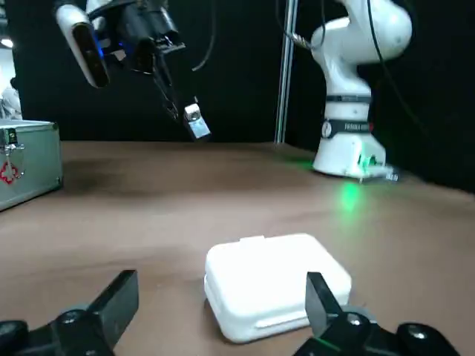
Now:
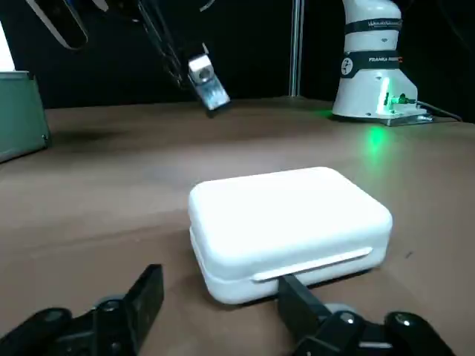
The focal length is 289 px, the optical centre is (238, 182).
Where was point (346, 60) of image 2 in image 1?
[326, 124]
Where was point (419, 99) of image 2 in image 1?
[387, 161]
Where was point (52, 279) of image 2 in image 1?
hidden
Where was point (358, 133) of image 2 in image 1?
[335, 189]
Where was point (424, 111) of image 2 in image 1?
[391, 171]
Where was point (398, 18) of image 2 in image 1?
[369, 96]
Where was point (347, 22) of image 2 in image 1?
[327, 94]
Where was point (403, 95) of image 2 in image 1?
[373, 157]
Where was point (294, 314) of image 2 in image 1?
on the gripper
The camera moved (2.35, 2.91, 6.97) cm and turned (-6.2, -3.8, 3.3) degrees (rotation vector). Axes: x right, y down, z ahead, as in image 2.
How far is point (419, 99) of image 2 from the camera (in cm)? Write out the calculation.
Match in image 1: (387, 161)
Lens distortion: small
With the camera's turn undone = (387, 161) rotated by (6.2, 3.8, -3.3) degrees = (412, 118)
Parallax in y = 118 - 99 = 19 px
Pixels from centre = 118 - 182 = -64 px
Depth = (focal length * move down - pixels from centre * move ahead) / parallax = (289 * 2.91 - (-64) * 6.97) / 19 = (840.99 - (-446.08)) / 19 = 1287.07 / 19 = 67.7 cm
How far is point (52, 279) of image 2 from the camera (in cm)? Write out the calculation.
Match in image 1: hidden, so can't triangulate
Depth ≈ 17.0 cm
